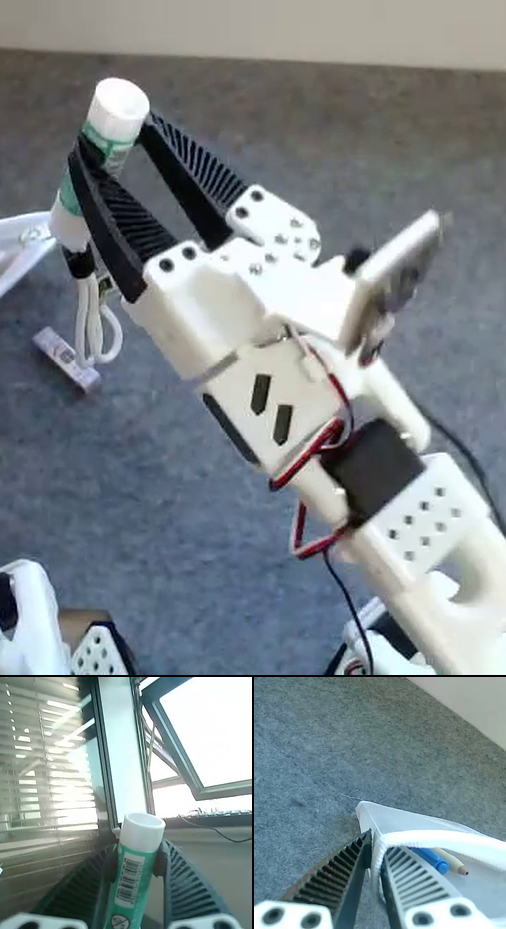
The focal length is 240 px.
i need the depth for the point at (x=11, y=900) Answer: I'd say 0.592 metres.
The point at (x=5, y=800) or the white plastic cap seen at (x=142, y=833): which one is farther away from the camera? Answer: I think the point at (x=5, y=800).
Work out whether the point at (x=155, y=752) or the point at (x=144, y=778) is the more distant one. Answer: I'd go with the point at (x=155, y=752).
Is the point at (x=197, y=872) nearer the camera than the point at (x=185, y=800), or is it the reverse? Answer: The point at (x=197, y=872) is the nearer one.
